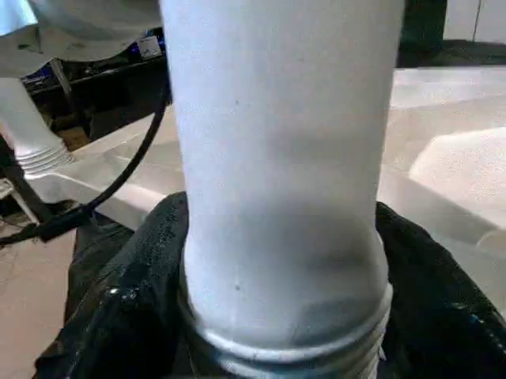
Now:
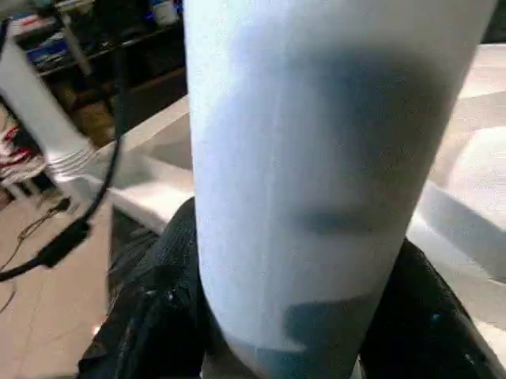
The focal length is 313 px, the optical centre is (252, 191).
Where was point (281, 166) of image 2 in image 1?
out of view
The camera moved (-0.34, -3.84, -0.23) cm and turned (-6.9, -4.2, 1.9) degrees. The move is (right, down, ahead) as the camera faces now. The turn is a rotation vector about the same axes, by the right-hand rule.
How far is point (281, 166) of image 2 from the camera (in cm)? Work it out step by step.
In image 1: out of view, so can't triangulate
Depth ≈ 4.8 cm
